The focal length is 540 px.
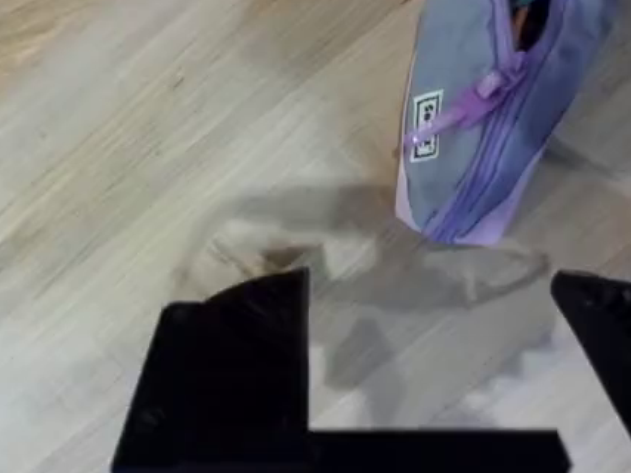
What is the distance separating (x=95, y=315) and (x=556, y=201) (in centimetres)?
32.1

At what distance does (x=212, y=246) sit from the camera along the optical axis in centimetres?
36.7

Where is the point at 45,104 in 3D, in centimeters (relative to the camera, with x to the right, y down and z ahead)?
(-19.0, -9.3, 37.6)

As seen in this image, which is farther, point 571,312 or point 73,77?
point 73,77

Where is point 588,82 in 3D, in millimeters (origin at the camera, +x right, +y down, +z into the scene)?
(181, -102, 359)

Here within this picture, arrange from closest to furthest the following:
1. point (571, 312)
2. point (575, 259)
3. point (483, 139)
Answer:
point (571, 312) < point (483, 139) < point (575, 259)

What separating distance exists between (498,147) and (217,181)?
184 millimetres

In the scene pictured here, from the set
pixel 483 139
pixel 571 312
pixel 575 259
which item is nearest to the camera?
pixel 571 312

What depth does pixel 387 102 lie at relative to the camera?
364mm

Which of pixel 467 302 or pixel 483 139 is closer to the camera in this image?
pixel 483 139

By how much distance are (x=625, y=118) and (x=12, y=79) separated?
0.420m

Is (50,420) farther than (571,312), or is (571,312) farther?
(50,420)

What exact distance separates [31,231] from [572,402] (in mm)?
384

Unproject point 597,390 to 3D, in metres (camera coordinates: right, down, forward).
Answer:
(0.184, 0.101, 0.352)

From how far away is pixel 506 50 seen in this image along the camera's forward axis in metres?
0.271

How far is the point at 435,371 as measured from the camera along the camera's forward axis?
358mm

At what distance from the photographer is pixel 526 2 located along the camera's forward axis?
284 millimetres

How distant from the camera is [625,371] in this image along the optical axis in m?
0.166

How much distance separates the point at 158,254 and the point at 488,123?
0.747ft

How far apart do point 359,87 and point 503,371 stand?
8.34 inches

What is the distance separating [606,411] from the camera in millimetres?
352

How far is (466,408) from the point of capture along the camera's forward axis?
35.6 cm

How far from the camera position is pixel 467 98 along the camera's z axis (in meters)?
0.285
